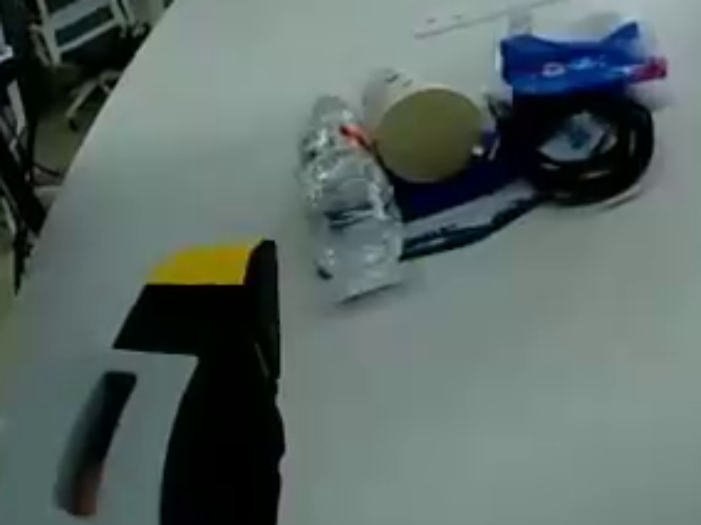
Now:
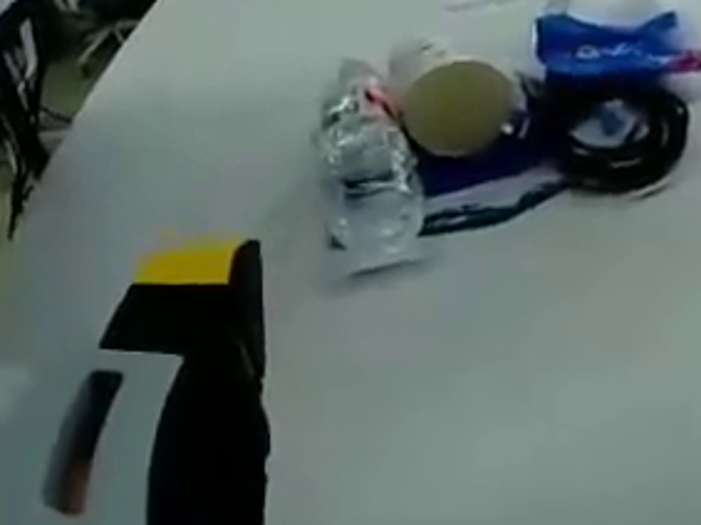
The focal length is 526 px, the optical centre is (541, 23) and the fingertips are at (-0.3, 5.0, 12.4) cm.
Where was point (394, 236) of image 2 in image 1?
[377, 261]
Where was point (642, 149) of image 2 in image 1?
[610, 160]
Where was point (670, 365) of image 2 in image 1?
[648, 366]
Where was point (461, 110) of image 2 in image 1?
[432, 137]
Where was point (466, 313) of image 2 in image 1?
[450, 329]
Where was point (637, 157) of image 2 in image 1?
[606, 168]
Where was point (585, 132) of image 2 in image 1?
[553, 147]
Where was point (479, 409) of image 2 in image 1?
[467, 420]
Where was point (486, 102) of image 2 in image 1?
[455, 127]
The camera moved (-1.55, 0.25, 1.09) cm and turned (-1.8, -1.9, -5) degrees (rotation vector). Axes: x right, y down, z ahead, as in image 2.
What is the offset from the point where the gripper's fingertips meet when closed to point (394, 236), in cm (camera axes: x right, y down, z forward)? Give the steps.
Same point in image 1: (377, 261)
Lens distortion: too large to triangulate
Estimated depth: about 27.0 cm
Right of the camera: about -8.2 cm
Down from the camera: about 11.9 cm
From the fingertips = (right, down, depth) - fingertips = (-8.2, 11.9, 27.0) - (-0.3, 5.0, 12.4) = (-7.9, 6.9, 14.6) cm
Between the fingers? no
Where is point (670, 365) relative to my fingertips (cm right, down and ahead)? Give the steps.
Same point in image 1: (648, 366)
Lens distortion: too large to triangulate
Estimated depth: about 20.2 cm
Right of the camera: about 6.0 cm
Down from the camera: about 15.9 cm
From the fingertips = (right, down, depth) - fingertips = (6.0, 15.9, 20.2) - (-0.3, 5.0, 12.4) = (6.3, 10.9, 7.8) cm
Between the fingers? no
